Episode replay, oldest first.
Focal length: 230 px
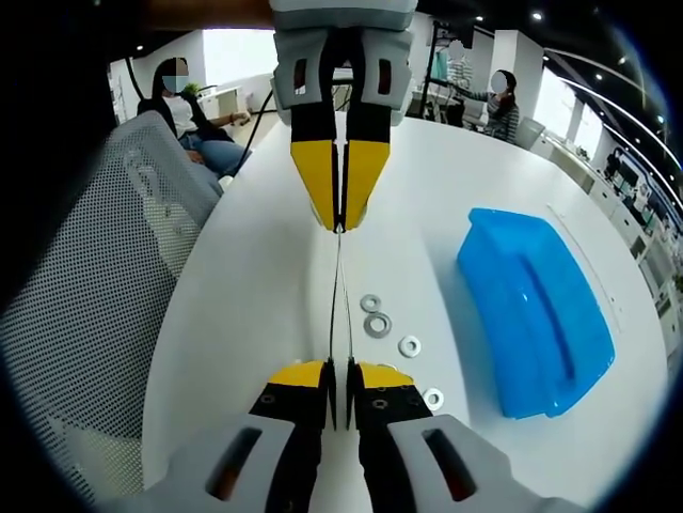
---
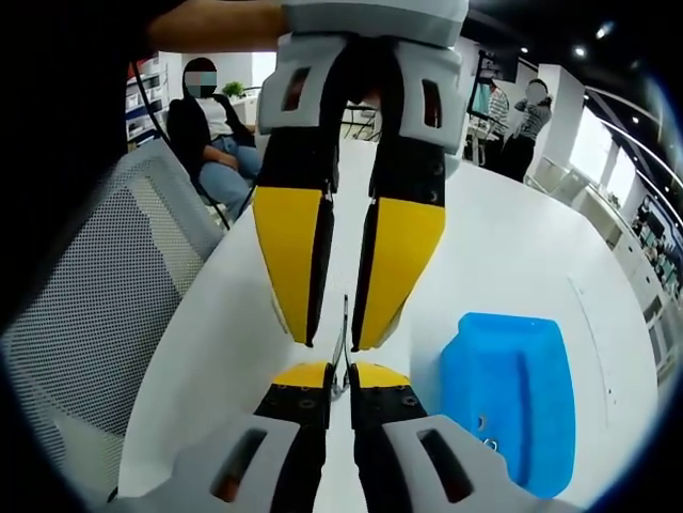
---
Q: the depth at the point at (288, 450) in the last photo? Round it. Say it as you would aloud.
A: four centimetres
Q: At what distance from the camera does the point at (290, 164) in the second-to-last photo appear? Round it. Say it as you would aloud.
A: thirty-one centimetres
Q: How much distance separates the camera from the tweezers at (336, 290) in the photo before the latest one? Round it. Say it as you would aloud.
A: seventeen centimetres
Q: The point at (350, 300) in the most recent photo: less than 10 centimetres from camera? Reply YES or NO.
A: NO
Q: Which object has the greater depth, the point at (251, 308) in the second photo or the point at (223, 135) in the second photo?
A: the point at (223, 135) in the second photo
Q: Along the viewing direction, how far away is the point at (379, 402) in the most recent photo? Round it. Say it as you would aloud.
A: seven centimetres
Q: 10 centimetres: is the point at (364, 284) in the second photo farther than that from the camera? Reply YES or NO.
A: NO
